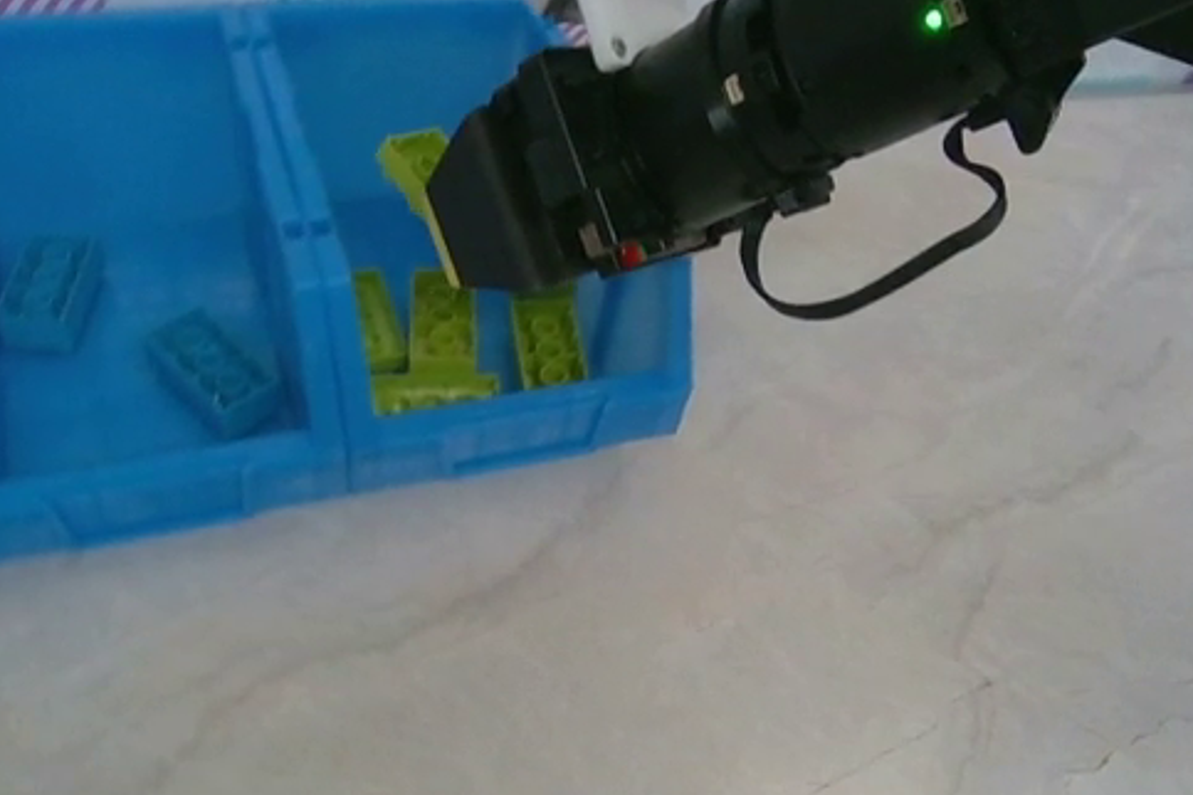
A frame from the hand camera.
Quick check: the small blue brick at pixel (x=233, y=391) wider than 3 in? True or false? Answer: false
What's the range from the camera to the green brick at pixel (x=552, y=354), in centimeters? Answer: Around 47.2 cm.
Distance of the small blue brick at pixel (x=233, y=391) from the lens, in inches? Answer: Roughly 17.3 in from the viewpoint.
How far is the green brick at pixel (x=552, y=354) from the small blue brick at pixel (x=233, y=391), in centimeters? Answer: Around 15.0 cm.
